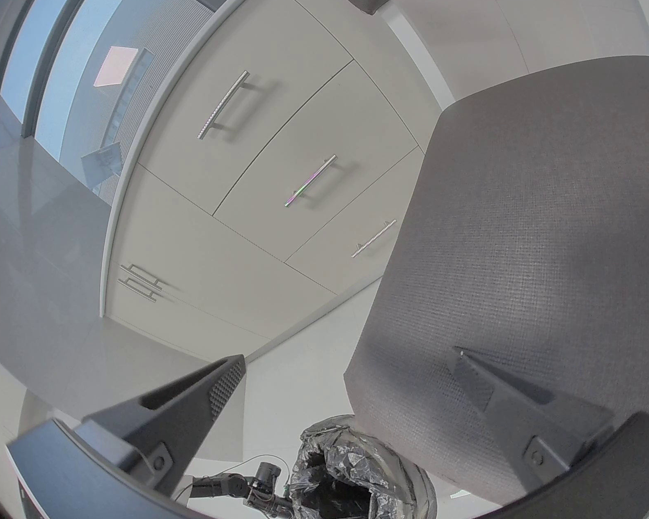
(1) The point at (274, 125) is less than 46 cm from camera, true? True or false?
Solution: true
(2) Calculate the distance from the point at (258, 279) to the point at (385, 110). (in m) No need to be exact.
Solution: about 0.54 m
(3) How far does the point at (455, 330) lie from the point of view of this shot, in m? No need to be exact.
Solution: about 0.09 m
